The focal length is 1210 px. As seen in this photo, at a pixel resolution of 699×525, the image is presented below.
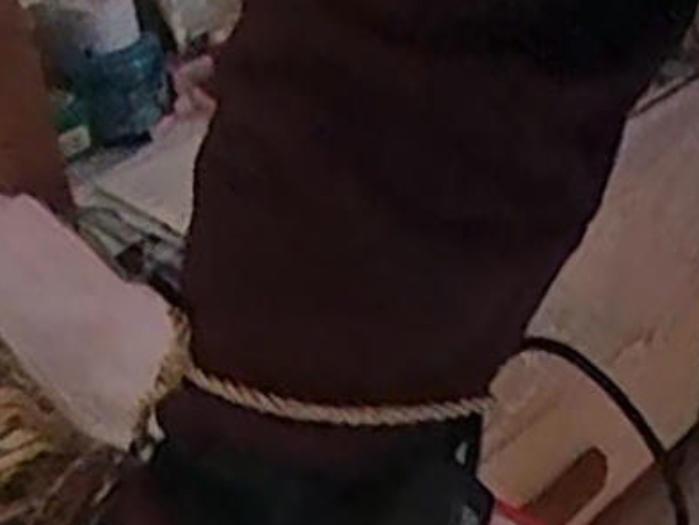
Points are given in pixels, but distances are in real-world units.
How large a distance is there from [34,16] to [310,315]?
632mm

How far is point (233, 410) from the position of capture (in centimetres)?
34.7

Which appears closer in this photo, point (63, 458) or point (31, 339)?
point (63, 458)

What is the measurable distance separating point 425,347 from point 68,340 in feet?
1.260

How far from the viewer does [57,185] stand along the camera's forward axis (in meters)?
0.949

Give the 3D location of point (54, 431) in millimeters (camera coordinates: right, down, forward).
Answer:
(-134, 77, 549)

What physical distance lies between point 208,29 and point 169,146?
125 millimetres

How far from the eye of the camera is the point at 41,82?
0.927 metres

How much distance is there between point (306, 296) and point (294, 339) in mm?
13

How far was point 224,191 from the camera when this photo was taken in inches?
14.09

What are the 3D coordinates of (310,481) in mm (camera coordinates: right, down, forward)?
(-11, 62, 342)

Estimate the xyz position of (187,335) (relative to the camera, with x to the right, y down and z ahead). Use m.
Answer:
(-0.047, 0.021, 0.351)

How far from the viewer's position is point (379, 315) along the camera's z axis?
1.165 ft

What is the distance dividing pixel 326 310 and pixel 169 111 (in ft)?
2.221

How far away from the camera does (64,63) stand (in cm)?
94.3

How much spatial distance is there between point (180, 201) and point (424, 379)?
1.808ft

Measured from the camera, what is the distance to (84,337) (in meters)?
0.698

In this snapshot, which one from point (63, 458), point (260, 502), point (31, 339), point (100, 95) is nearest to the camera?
point (260, 502)

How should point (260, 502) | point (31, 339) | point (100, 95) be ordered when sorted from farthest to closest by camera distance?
point (100, 95), point (31, 339), point (260, 502)

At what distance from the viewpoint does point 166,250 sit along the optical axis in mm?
834

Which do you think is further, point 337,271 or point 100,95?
point 100,95

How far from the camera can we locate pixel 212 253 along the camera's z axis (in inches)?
13.99
